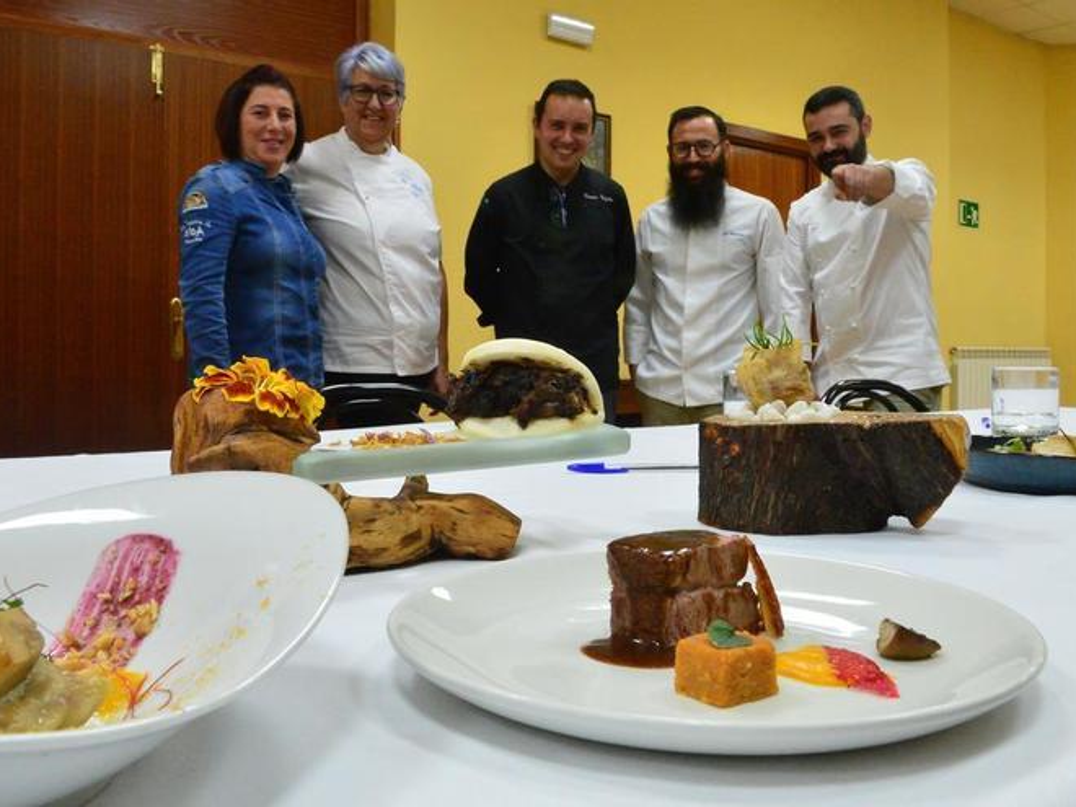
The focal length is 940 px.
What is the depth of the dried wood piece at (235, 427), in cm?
86.6
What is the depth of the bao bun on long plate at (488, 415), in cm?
104.0
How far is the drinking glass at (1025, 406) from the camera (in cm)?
166.8
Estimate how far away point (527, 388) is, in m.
1.027
